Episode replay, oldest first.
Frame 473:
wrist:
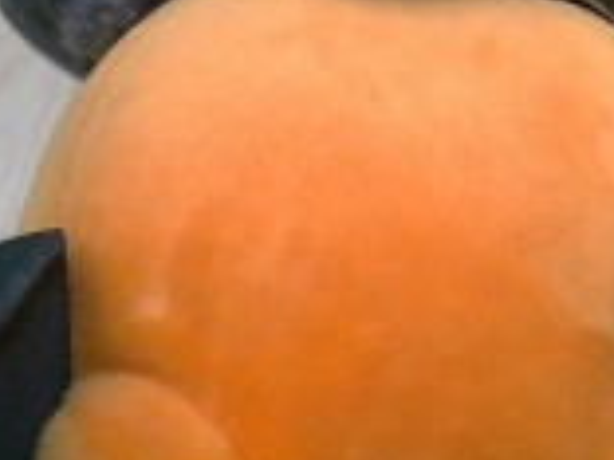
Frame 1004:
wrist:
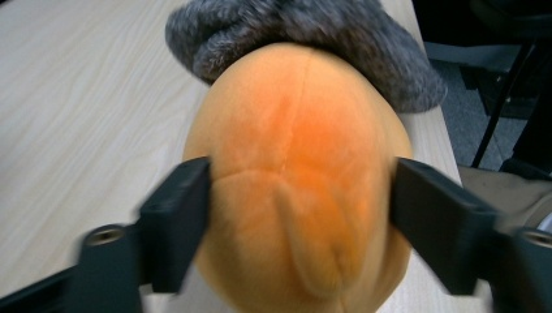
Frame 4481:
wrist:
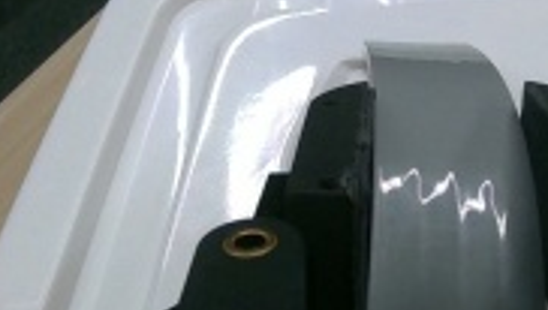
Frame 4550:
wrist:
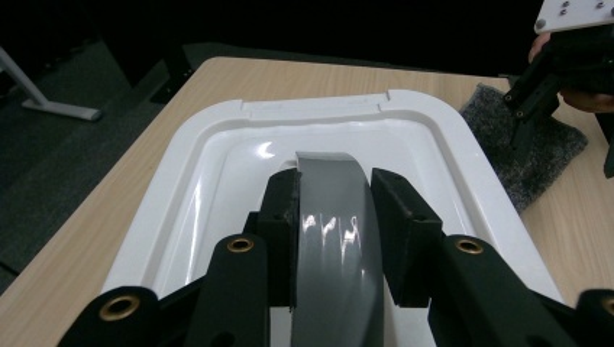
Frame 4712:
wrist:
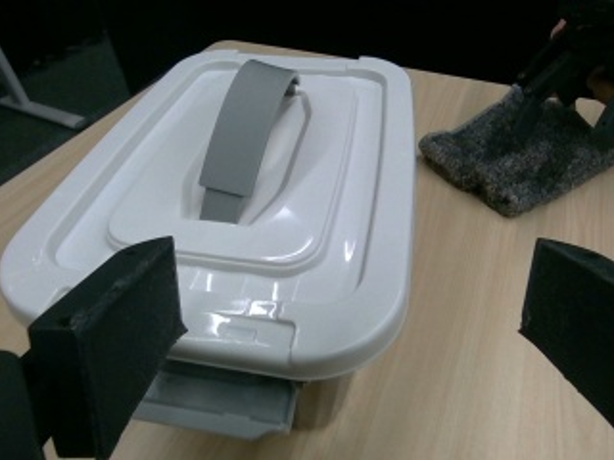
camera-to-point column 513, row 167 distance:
370 mm
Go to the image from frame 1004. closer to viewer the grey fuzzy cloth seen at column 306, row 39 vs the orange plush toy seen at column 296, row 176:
the orange plush toy
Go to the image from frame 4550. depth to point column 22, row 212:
1245 mm
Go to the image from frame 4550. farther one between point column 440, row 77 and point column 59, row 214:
point column 59, row 214
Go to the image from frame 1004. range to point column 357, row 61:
112 mm
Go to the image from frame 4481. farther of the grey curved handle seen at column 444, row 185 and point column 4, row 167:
point column 4, row 167
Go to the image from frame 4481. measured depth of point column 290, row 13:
178 mm
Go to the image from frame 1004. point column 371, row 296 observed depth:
90 mm
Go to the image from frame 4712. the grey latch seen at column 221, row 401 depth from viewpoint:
152 mm
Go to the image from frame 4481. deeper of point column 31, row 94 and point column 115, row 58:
point column 31, row 94
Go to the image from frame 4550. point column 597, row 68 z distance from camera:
262 mm
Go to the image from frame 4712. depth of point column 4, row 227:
380 mm
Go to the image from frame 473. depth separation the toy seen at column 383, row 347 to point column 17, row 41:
208 mm
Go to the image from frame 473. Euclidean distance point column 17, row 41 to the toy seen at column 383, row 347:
247 mm
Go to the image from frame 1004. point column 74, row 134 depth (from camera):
250 mm
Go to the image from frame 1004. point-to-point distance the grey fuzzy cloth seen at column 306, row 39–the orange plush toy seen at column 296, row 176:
57 mm
